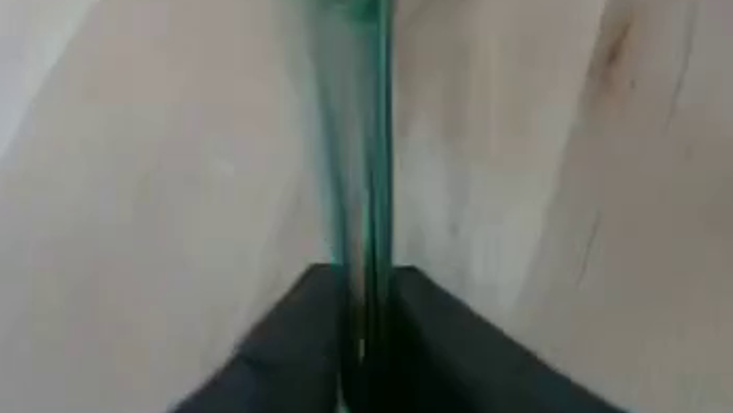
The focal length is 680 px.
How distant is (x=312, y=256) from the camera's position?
0.341ft

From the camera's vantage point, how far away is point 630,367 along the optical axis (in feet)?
0.34

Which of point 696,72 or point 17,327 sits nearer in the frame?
point 17,327

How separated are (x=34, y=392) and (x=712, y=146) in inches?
4.40

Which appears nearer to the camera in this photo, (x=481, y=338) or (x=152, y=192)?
(x=481, y=338)

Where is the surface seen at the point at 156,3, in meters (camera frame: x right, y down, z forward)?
(-0.036, -0.035, 0.112)

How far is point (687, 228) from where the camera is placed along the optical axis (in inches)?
4.37

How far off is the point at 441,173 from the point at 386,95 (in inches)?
0.62

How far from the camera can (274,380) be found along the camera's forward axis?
0.222ft

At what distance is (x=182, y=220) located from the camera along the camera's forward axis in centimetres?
10.3

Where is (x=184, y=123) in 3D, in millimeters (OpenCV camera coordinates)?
(-29, -13, 107)

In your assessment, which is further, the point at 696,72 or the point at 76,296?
the point at 696,72

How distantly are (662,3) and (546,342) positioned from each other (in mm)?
63

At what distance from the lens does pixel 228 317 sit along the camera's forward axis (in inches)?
3.94

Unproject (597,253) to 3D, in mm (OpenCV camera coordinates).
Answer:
(35, 7, 108)

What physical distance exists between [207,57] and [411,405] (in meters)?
0.06

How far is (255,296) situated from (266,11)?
4.8 centimetres

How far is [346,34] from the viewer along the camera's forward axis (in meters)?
0.11

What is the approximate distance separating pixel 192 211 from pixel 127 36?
33mm

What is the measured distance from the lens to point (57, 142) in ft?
0.34

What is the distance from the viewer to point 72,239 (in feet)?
0.33
